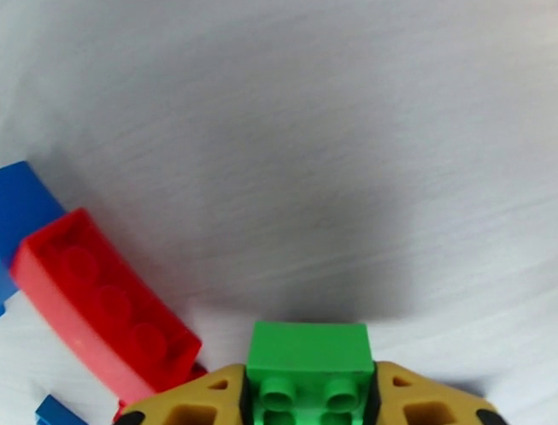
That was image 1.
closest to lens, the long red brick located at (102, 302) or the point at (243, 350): the long red brick located at (102, 302)
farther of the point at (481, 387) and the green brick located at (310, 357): the point at (481, 387)
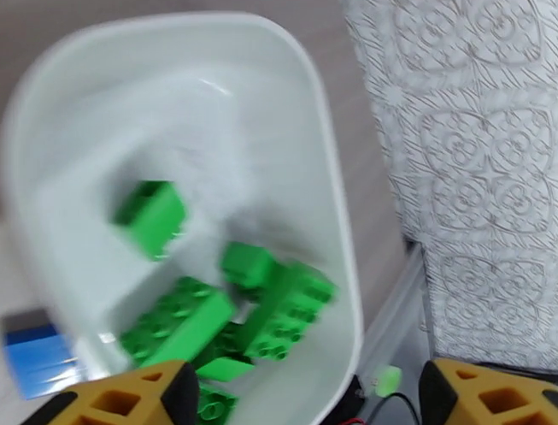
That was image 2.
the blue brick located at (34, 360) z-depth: 13.2 centimetres
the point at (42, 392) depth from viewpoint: 13.3 centimetres
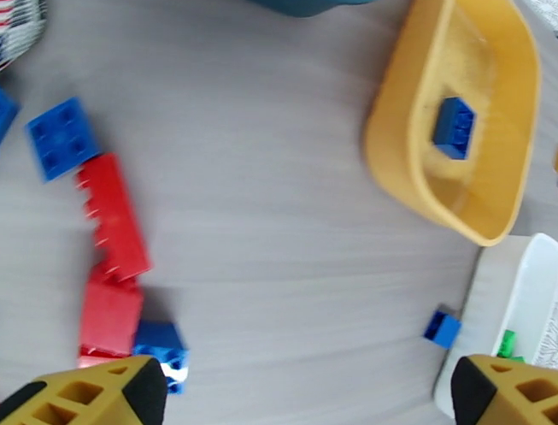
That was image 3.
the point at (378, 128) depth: 23.9 centimetres
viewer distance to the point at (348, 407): 29.6 centimetres
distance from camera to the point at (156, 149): 20.3 centimetres
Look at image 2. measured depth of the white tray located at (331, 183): 19.5 centimetres
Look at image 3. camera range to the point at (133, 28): 18.5 centimetres
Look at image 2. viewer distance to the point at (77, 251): 15.9 centimetres
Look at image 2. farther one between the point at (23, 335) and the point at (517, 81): the point at (517, 81)
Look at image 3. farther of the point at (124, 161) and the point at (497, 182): the point at (497, 182)
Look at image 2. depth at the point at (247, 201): 24.1 centimetres
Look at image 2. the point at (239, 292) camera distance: 22.6 centimetres
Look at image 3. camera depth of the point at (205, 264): 22.4 centimetres
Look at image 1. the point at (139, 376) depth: 8.2 centimetres
